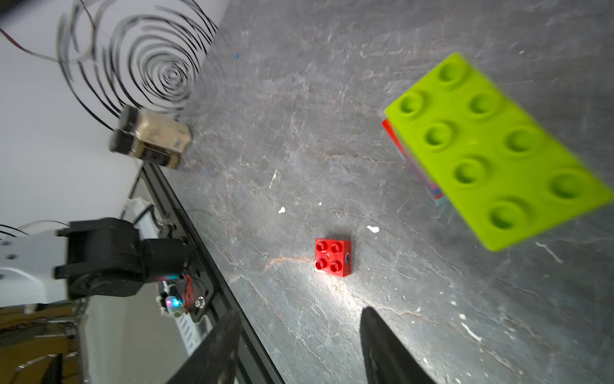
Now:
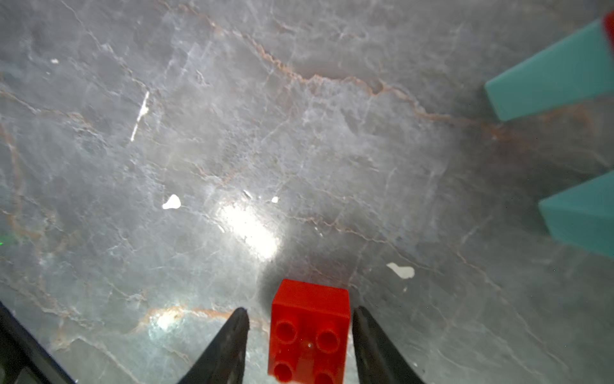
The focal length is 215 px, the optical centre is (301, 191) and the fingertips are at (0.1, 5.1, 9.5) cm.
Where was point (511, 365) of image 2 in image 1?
[432, 274]
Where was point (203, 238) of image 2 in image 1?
[292, 223]
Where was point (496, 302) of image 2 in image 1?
[418, 240]
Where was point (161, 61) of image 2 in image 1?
[281, 158]
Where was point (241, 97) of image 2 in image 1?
[308, 166]
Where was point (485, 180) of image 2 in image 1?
[402, 184]
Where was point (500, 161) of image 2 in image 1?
[407, 175]
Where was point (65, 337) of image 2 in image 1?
[235, 276]
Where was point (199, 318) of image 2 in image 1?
[289, 261]
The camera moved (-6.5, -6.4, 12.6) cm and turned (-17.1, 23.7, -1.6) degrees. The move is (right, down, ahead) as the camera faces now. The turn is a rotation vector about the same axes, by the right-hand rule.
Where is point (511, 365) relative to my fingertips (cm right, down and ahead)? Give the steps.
Match in image 1: (432, 274)
Lens distortion: small
With the camera's turn undone = (432, 274) rotated by (17.1, -23.7, 1.6) degrees = (324, 201)
Parallax in x = 324 − 511 = -187 px
Pixels from centre = 324 − 301 = 23 px
Depth = (focal length × move right − pixels from centre × move ahead) / parallax = (215 × (-6.5) − 23 × 12.6) / (-187) = (-1397.5 − 289.8) / (-187) = -1687.3 / (-187) = 9.0 cm
Right of the camera ≈ 8.9 cm
Down from the camera ≈ 6.8 cm
Offset = (right, down, depth) − fingertips = (8.9, 6.8, 9.0) − (0.1, 5.1, 9.5) = (8.8, 1.7, -0.5) cm
Between the fingers? no
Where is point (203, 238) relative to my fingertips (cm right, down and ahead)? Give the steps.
Match in image 1: (292, 223)
Lens distortion: small
With the camera's turn undone = (292, 223) rotated by (17.1, -23.7, 1.6) degrees = (195, 156)
Parallax in y = 156 − 238 = -82 px
Pixels from centre = 156 − 191 = -35 px
Depth = (focal length × move down − pixels from centre × move ahead) / parallax = (215 × (-6.4) − (-35) × 12.6) / (-82) = (-1376 − (-441)) / (-82) = -935 / (-82) = 11.4 cm
Right of the camera ≈ -5.2 cm
Down from the camera ≈ 2.3 cm
Offset = (right, down, depth) − fingertips = (-5.2, 2.3, 11.4) − (0.1, 5.1, 9.5) = (-5.3, -2.8, 1.9) cm
Between the fingers? no
